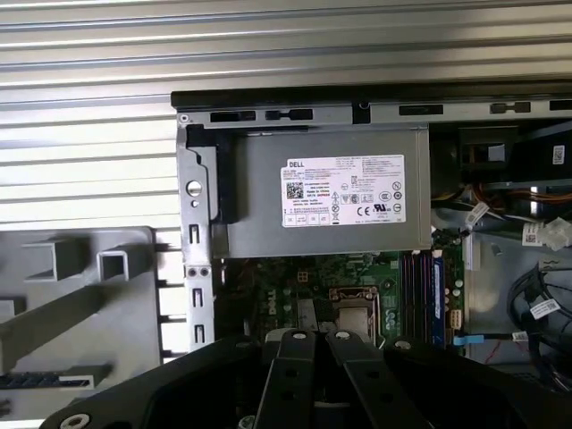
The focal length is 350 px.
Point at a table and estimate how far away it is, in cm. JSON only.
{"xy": [269, 46], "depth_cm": 36.3}
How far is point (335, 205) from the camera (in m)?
0.224
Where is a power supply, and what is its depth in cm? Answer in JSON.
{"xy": [260, 197], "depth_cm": 22.3}
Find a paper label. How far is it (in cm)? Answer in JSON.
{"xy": [344, 189], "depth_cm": 22.3}
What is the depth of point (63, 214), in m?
0.378
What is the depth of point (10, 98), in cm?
37.0
